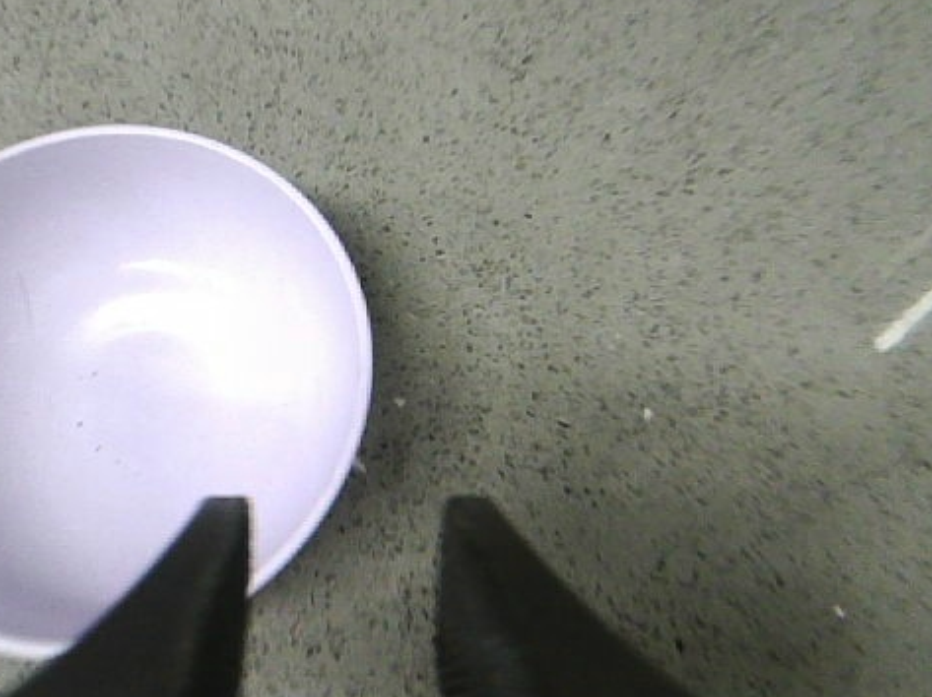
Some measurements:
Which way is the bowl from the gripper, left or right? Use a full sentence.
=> To bring the tool in line with the bowl, nudge it left.
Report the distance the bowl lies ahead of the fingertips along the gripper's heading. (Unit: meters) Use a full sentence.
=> In the pointing direction, the distance still to close between the jaws and the bowl is 0.169 meters.
